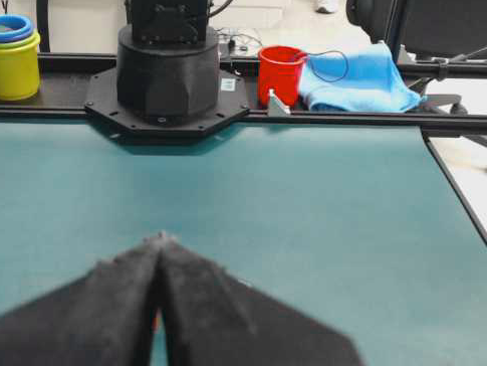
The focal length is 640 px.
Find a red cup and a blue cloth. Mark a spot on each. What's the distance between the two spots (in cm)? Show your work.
Red cup: at (281, 70), depth ≈ 85.6 cm
Blue cloth: at (351, 82), depth ≈ 92.4 cm
Gap in the image plane ≈ 11.6 cm
Depth gap = 92.4 - 85.6 = 6.8 cm
Distance = √(gap in the image plane² + depth gap²) = √(11.6² + 6.8²) = 13.4 cm
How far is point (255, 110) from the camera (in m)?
0.866
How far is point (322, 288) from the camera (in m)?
0.557
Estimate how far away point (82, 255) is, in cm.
59.3
